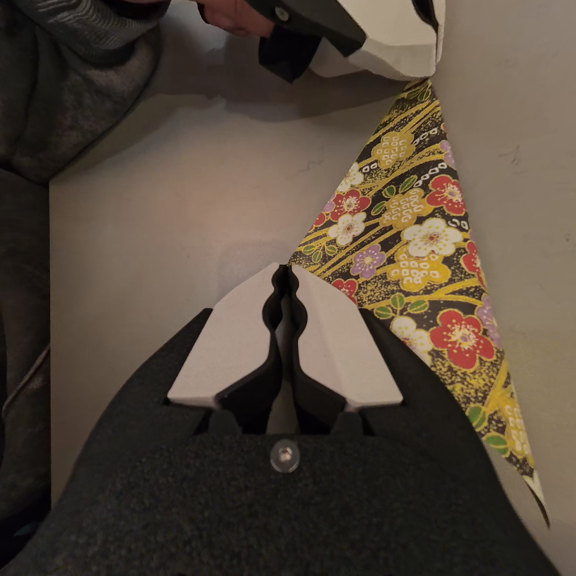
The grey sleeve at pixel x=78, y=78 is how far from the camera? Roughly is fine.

18 centimeters

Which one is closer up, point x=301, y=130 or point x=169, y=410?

Point x=169, y=410

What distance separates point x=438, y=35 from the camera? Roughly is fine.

12 centimeters

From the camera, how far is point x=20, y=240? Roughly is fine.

20 centimeters

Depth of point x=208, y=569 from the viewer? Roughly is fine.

4 centimeters

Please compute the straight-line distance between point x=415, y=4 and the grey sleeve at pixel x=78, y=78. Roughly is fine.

22 centimeters

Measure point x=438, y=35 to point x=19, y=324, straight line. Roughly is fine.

33 centimeters

